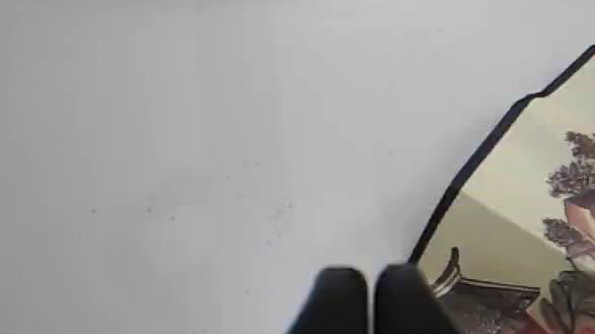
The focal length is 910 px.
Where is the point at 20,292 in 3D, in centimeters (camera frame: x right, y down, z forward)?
(-8.0, 3.6, 27.5)

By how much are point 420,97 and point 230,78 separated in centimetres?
7.3

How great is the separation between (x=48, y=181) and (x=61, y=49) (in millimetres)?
58

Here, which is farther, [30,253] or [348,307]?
[30,253]

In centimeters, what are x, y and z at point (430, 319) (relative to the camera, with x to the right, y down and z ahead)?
(1.4, 1.7, 10.0)

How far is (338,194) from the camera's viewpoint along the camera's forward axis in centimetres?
31.6

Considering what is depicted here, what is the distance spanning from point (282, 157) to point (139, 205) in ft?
0.17

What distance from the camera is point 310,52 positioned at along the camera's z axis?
0.35 meters

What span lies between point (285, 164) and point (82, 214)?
70 mm

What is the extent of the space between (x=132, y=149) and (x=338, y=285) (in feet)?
0.69

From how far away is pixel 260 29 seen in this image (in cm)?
35.7

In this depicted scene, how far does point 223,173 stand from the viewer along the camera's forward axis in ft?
1.03

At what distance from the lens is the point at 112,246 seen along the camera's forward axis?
0.29 metres

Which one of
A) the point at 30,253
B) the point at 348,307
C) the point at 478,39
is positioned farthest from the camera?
the point at 478,39

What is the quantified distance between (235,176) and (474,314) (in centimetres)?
9.2

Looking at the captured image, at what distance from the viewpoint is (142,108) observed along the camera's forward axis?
1.062ft

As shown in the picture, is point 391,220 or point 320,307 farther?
point 391,220

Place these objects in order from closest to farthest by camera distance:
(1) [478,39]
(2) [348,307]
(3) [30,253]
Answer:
1. (2) [348,307]
2. (3) [30,253]
3. (1) [478,39]

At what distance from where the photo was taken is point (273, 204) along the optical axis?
0.31 metres

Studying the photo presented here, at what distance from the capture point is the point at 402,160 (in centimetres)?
33.0

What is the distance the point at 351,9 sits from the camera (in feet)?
1.23

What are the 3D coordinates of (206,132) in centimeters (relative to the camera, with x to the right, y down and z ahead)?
(-3.2, -1.2, 32.2)

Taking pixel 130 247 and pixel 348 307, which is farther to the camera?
pixel 130 247
